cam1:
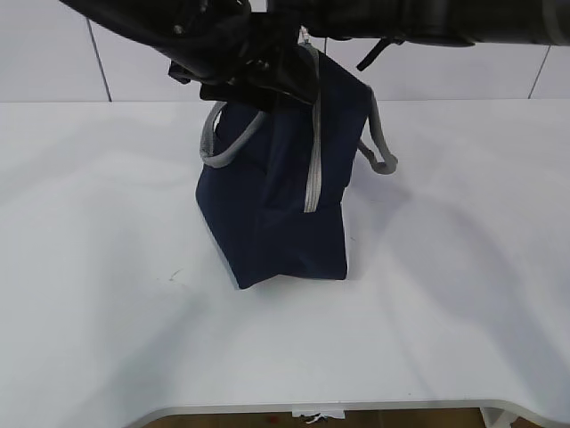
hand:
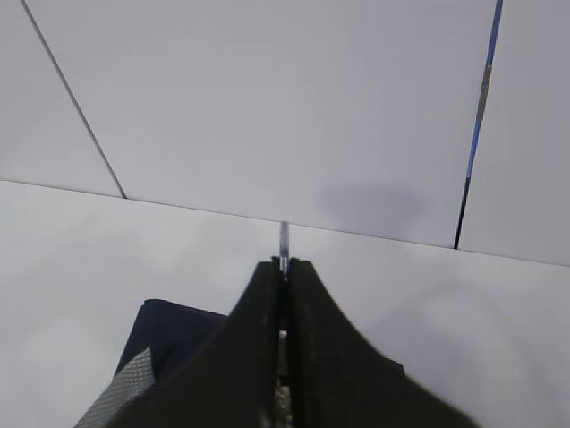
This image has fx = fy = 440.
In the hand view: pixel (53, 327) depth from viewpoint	43 centimetres
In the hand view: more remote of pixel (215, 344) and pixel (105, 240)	pixel (105, 240)
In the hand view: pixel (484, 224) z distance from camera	39 centimetres
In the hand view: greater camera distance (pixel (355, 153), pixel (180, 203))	pixel (180, 203)
